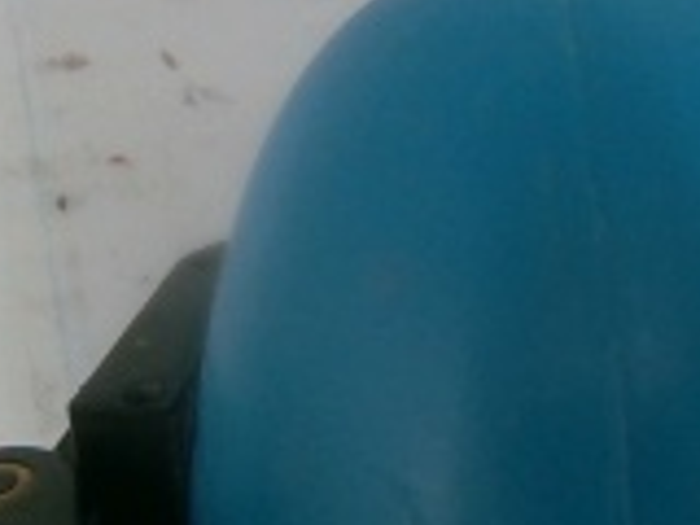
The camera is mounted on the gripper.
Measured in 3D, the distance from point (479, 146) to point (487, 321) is 15 millimeters.
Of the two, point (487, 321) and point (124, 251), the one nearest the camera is point (487, 321).
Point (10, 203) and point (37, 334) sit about 30 millimeters from each other.
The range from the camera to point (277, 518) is 70 millimeters.
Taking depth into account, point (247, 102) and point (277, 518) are 144 millimeters apart.
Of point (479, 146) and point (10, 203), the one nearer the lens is point (479, 146).
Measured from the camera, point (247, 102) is 203 millimeters away.
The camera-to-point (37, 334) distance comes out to 220 millimeters.
